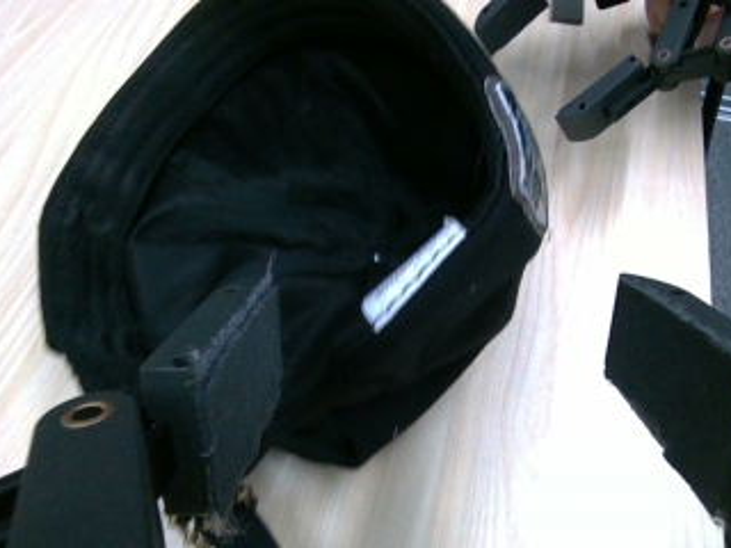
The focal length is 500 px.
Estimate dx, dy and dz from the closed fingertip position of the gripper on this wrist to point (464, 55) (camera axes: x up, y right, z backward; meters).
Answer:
(0.063, 0.007, -0.012)

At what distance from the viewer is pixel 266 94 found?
0.720 ft

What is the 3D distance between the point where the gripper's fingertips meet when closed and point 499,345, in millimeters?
111

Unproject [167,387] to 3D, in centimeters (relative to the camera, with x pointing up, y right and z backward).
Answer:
(-1.5, -2.6, -6.8)

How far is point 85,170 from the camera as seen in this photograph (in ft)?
0.711

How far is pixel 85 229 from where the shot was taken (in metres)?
0.218

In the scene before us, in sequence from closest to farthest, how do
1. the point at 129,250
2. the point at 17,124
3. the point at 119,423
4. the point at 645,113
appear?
the point at 119,423 → the point at 129,250 → the point at 645,113 → the point at 17,124

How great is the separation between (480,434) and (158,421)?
15.3cm

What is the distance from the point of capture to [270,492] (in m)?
0.192

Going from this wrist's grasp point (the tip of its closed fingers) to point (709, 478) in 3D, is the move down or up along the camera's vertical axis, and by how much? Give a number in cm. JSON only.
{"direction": "down", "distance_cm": 2.3}

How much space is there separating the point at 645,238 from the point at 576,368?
8.0cm

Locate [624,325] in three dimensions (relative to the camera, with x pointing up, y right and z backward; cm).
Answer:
(-1.0, 5.0, -9.2)

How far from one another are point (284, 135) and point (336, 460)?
141 millimetres

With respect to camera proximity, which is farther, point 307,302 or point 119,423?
point 307,302

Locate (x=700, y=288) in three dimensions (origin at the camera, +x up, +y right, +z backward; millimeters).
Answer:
(-7, 156, -219)

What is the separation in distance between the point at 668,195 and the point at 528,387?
0.132 m

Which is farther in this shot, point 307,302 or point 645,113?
point 645,113

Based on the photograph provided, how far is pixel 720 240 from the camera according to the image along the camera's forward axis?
1015 millimetres

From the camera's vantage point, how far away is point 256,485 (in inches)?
7.61

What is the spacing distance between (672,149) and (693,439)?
23.9cm

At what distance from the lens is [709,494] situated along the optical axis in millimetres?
70

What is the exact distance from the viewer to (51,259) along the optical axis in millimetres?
221

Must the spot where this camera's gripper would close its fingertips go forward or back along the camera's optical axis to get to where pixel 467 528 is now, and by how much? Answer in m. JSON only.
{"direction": "forward", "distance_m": 0.068}

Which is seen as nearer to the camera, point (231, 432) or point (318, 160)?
point (231, 432)

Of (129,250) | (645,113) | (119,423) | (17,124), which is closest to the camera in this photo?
(119,423)

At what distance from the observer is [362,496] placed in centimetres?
18.8

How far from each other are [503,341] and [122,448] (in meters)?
0.178
